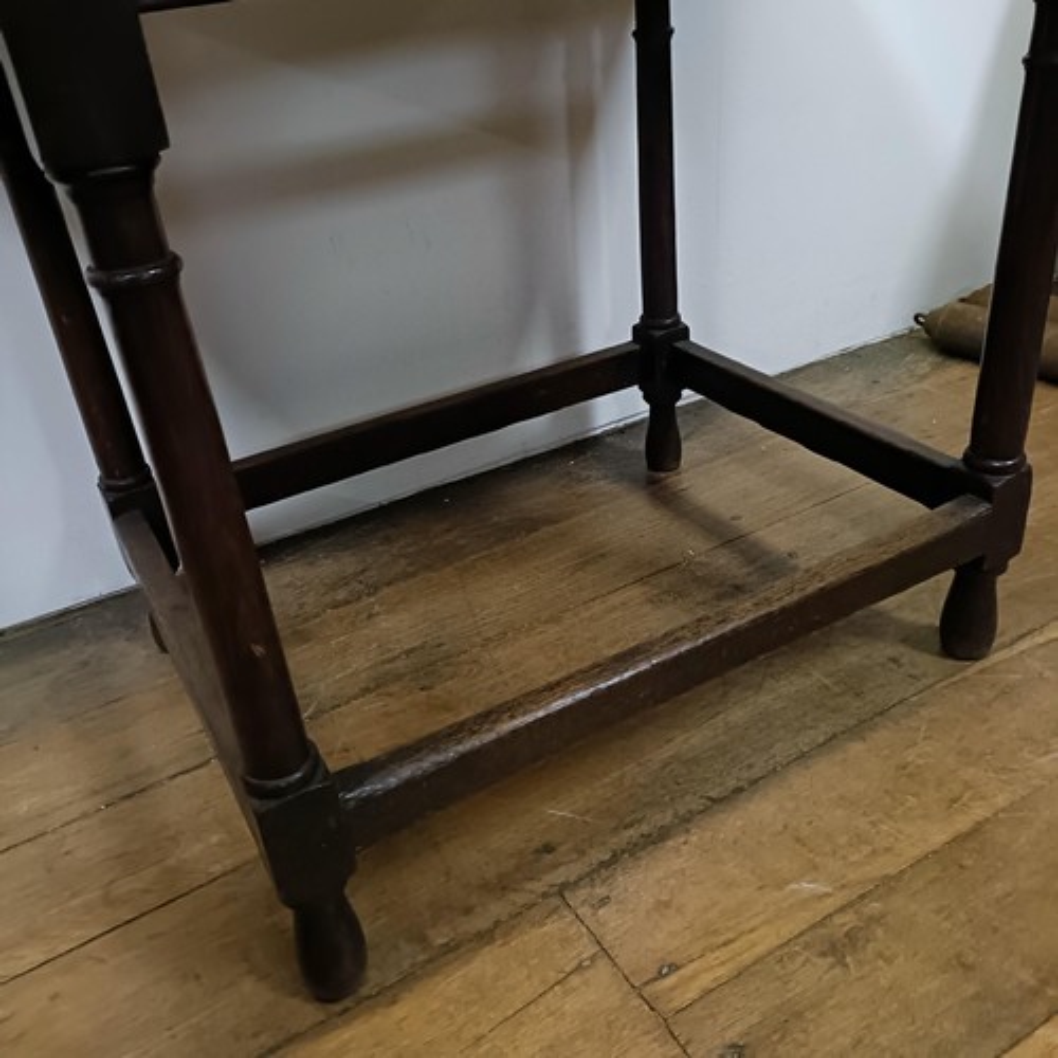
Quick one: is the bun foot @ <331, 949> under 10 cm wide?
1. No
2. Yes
2.
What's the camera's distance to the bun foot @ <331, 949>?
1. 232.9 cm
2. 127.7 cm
2.
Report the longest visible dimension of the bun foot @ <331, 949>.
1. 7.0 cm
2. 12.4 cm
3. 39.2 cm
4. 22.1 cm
1.
